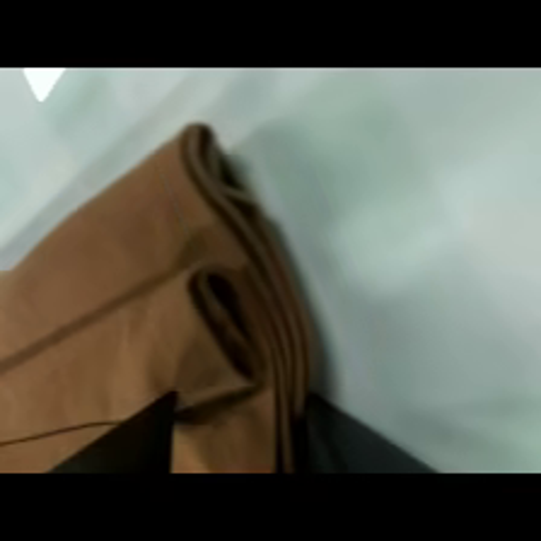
**How far away does point (307,264) sit from the point where this was shot in centimeters? Tell me briefly.**
Around 15.8cm.

**Depth estimate for point (129,423), please. Measure in centimeters. Tell me briefly.**
Somewhere near 16.2cm.

**Camera distance of point (353,83) in centimeters? Answer in a sentence.**
It's roughly 13.4cm from the lens.

**Let me know the depth of point (160,100). Measure in centimeters. Answer in a sentence.**
Its depth is about 17.3cm.

**How far is point (281,179) from where the picture was taken in centimeters? Answer in a sentence.**
The depth is 15.5cm.

**Any idea how far point (129,423) is from point (353,83) in centimeters? Tell me briefly.**
Best guess: 11.0cm.

**Range to point (170,416) in centimeters? Answer in a sentence.**
Its depth is about 17.6cm.

**What's the camera depth reading for point (148,448) in centimeters? Tell me briefly.**
Estimated at 15.3cm.

